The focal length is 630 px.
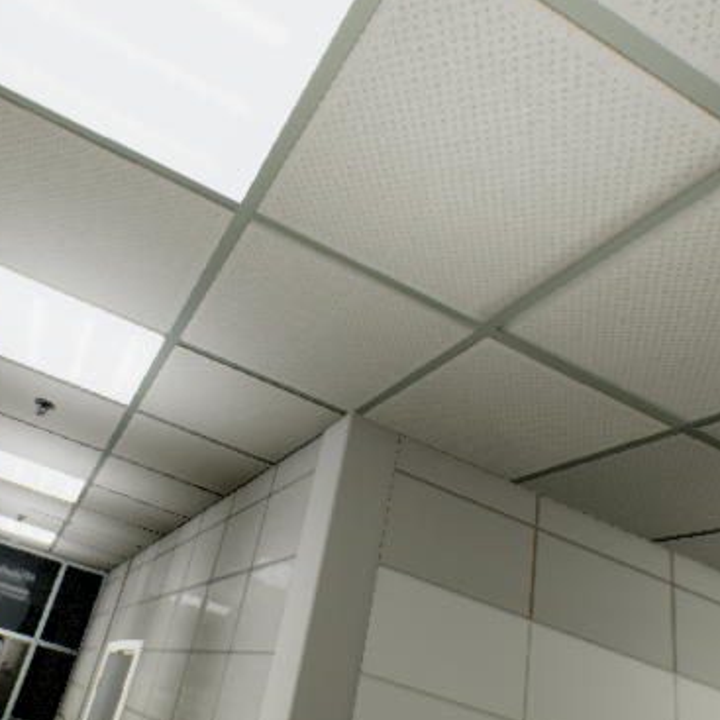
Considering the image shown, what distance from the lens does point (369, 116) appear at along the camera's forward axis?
1.78m

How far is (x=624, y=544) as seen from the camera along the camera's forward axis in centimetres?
387

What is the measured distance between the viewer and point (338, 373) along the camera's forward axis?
9.59 ft

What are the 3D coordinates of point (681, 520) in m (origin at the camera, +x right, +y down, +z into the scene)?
(1.67, 0.88, 3.62)

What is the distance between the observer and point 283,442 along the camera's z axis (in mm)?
3689

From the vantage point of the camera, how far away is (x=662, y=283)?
2161 mm

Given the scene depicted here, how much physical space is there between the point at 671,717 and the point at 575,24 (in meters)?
3.52

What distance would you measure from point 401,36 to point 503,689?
2843 mm

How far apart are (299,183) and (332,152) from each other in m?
0.17

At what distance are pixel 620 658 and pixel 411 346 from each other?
2.21 m

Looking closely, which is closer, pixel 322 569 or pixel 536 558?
pixel 322 569

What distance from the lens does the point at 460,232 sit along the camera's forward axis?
2.09 metres

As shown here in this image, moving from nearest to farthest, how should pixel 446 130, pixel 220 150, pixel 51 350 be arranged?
1. pixel 446 130
2. pixel 220 150
3. pixel 51 350

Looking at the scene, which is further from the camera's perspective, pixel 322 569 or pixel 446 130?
pixel 322 569

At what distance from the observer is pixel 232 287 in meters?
2.50

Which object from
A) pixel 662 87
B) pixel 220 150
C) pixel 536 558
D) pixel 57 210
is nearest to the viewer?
pixel 662 87

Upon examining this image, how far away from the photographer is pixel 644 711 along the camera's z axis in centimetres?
345

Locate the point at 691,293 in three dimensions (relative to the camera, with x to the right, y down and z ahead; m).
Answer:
(0.99, -0.19, 2.18)

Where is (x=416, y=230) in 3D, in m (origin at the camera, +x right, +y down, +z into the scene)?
(0.16, -0.40, 2.11)

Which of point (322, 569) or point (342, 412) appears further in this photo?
point (342, 412)

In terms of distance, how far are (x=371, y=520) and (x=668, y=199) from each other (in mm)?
1819

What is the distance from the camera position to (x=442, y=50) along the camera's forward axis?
1.61 metres

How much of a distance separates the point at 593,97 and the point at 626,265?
0.61 meters
